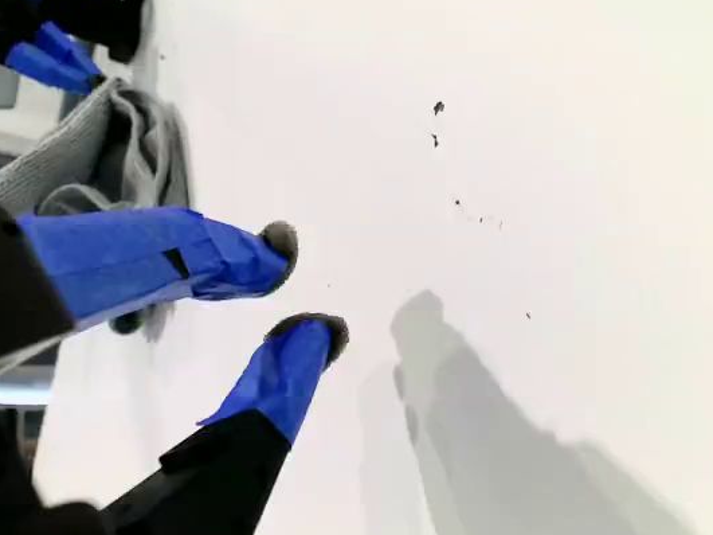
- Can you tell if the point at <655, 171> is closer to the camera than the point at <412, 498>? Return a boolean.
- true
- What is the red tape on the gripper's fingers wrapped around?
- The tape is blue, not red; it's around the fingers.
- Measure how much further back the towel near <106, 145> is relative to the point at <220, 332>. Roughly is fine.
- 155 millimetres
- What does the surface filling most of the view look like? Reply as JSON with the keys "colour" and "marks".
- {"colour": "white", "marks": "a few small dark marks"}
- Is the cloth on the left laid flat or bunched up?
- The cloth is bunched up in loose folds.
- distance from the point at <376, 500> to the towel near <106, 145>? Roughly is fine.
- 342 millimetres
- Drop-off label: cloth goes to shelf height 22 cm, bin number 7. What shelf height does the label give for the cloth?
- 22 cm
